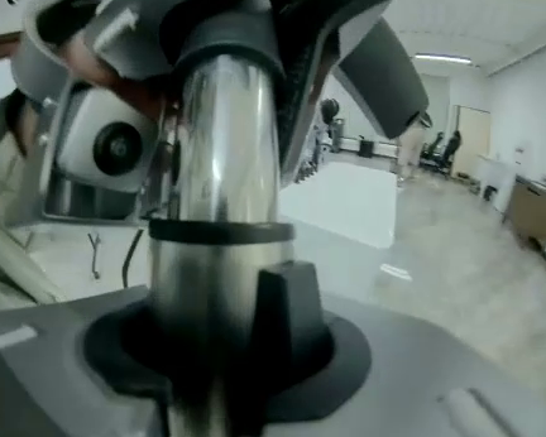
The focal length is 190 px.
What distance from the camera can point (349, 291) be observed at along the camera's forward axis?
975 mm

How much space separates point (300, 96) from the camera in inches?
2.84

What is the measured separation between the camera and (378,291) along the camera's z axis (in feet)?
4.247

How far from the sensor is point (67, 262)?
1.031 metres

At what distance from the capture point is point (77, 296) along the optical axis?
2.807 feet

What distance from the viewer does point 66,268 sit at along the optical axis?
3.212 feet

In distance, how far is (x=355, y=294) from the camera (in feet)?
3.175

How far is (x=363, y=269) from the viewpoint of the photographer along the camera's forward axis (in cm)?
88.6
